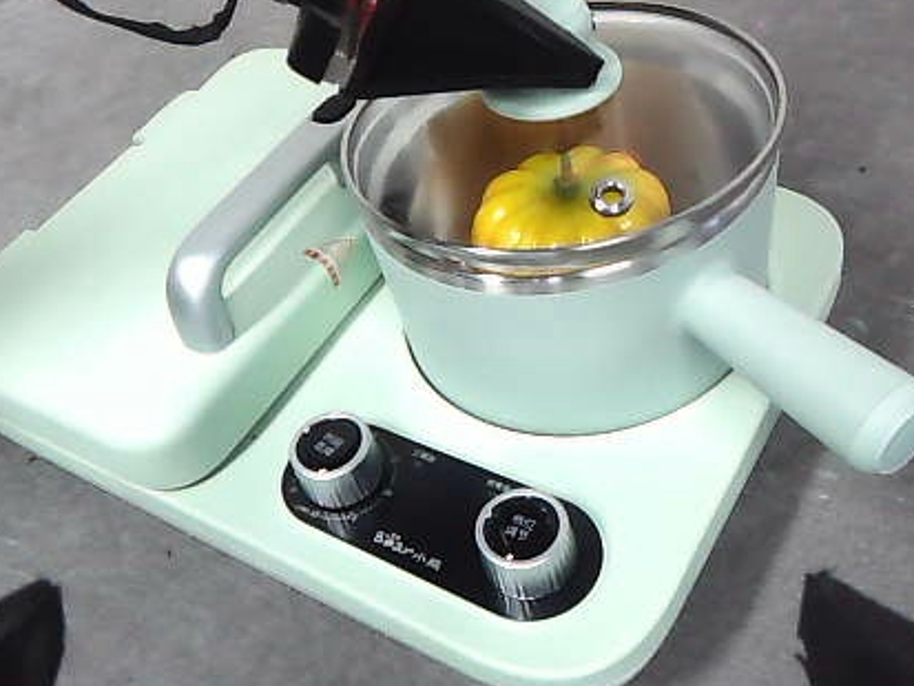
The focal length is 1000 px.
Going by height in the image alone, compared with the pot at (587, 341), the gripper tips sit lower.
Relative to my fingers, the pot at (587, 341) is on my right.
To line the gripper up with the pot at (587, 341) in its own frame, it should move 54mm to the right and 43mm down.
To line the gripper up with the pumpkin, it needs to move 48mm to the right.
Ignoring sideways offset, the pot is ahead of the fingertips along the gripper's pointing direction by 219mm.
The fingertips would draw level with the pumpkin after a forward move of 270mm.
